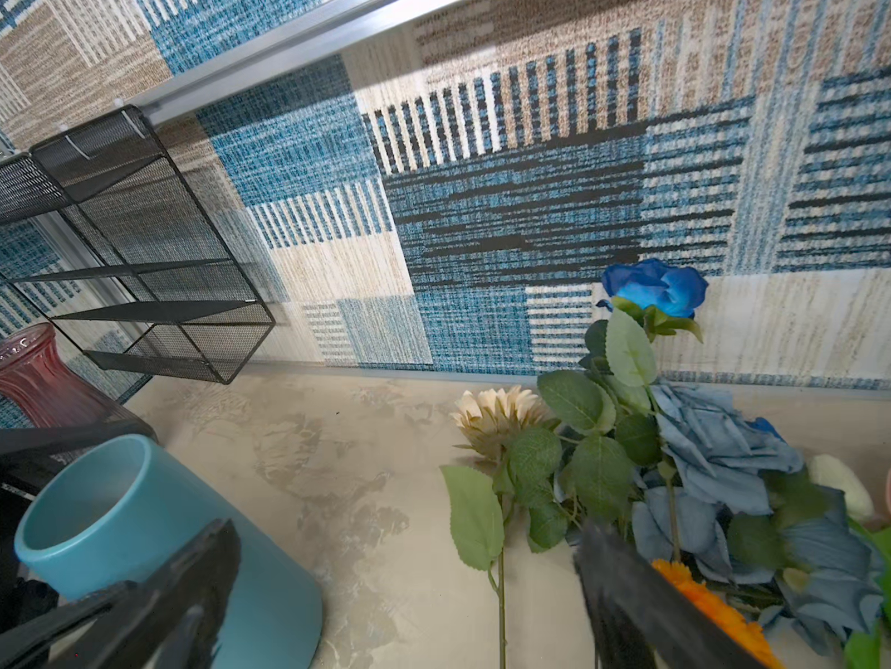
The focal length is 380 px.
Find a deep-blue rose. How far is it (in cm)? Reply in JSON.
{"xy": [649, 282], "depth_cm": 30.2}
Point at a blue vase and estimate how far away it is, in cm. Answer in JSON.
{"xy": [125, 505], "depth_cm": 18.9}
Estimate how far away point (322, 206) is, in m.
0.472
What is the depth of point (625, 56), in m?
0.289
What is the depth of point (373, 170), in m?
0.418
